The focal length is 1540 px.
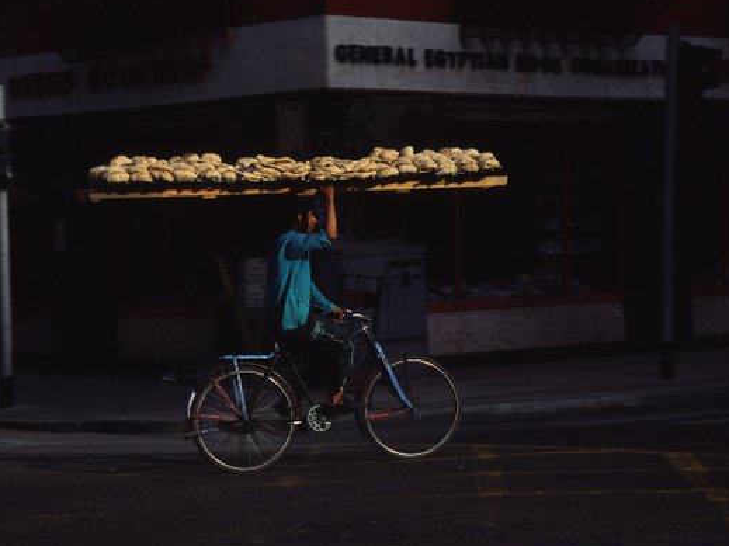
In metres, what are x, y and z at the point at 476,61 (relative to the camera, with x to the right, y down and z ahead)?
(1.25, -2.36, 17.18)

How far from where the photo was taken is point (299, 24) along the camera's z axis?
53.3 ft

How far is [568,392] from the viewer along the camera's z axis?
47.0 feet

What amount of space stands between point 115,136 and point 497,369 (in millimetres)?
5443

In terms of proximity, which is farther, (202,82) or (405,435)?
(202,82)

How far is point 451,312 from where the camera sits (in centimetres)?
1740

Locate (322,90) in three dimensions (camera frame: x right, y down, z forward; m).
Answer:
(-0.44, -1.92, 16.19)

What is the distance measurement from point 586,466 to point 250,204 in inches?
315

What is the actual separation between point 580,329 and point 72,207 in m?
6.38

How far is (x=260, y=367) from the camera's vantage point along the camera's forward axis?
32.5ft

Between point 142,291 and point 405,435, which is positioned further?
point 142,291

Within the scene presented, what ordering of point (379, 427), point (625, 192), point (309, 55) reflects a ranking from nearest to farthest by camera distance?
point (379, 427), point (309, 55), point (625, 192)

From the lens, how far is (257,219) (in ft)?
55.0

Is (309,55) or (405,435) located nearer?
(405,435)

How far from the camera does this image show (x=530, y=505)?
8.22m

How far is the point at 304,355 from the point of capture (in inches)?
399

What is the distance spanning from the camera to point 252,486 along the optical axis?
9.25 metres

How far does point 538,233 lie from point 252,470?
918 centimetres

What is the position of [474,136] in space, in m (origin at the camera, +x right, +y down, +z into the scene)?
(1.25, -1.56, 17.65)

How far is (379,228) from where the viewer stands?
16.9m

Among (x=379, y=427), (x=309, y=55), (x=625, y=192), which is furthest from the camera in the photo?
(x=625, y=192)

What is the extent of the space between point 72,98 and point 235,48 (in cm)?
277

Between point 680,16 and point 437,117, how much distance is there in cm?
395
